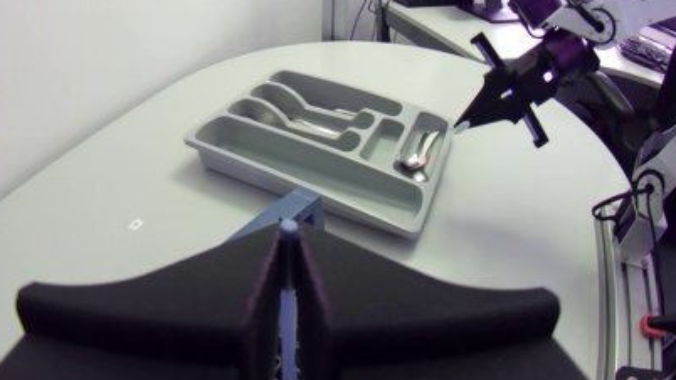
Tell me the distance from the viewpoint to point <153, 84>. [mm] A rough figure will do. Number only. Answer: 749
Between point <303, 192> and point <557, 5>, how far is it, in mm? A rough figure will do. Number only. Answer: 370
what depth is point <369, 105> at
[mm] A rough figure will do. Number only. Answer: 678
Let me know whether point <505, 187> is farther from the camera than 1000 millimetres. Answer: no
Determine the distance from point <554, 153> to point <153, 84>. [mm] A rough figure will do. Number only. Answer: 842
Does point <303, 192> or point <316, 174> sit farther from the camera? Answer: point <316, 174>
